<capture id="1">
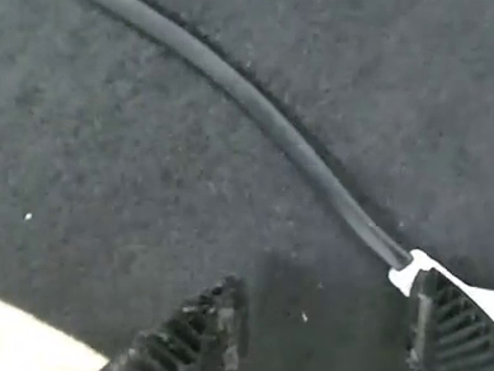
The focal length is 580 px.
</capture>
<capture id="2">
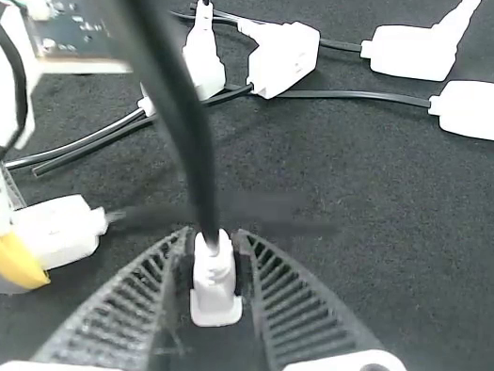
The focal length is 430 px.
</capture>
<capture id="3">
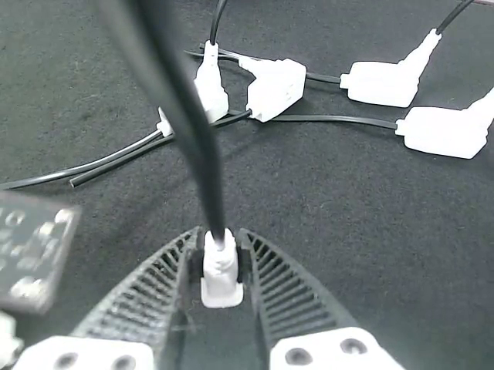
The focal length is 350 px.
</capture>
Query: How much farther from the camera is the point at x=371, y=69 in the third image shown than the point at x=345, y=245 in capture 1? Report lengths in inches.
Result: 5.7 inches
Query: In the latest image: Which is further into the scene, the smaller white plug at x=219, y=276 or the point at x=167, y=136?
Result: the point at x=167, y=136
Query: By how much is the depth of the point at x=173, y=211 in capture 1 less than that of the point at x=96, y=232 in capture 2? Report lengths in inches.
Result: 3.5 inches
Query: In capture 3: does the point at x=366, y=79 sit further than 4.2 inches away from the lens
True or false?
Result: true
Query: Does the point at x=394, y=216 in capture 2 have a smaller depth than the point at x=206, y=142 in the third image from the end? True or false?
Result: false
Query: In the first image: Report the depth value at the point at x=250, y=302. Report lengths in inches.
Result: ~5.1 inches
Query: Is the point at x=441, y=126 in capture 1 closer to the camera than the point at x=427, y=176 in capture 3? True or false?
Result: true
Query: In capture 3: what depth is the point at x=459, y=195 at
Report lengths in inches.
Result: ~9.2 inches
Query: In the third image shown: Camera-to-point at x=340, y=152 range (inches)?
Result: ~10.0 inches
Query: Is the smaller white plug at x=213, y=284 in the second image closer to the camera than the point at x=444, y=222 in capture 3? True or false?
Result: true
